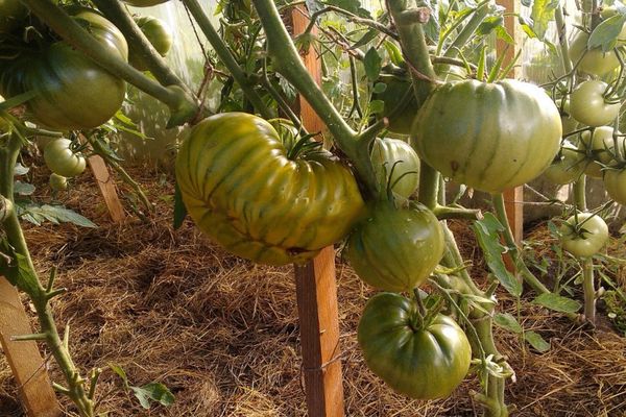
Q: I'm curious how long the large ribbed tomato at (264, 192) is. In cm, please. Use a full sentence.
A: Along its longest axis, the large ribbed tomato at (264, 192) measures 11.9 cm.
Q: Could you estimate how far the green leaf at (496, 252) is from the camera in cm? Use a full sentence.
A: The distance from the camera to the green leaf at (496, 252) comes out to 52.3 cm.
